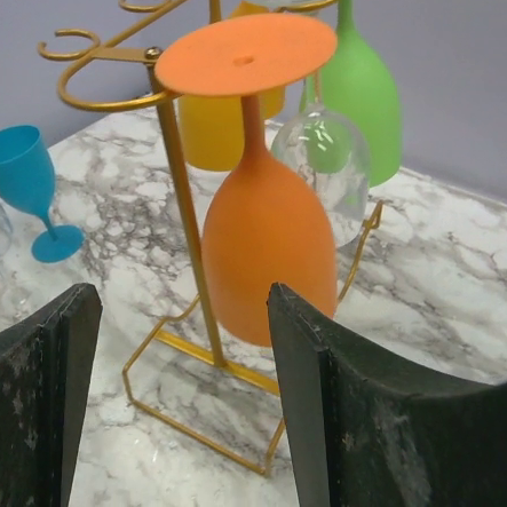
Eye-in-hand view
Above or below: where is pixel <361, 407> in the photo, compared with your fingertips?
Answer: Below.
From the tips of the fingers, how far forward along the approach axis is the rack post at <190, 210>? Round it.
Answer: 11 centimeters forward.
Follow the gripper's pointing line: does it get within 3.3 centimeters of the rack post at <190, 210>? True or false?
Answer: False
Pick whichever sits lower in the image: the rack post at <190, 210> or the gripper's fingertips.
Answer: The gripper's fingertips.
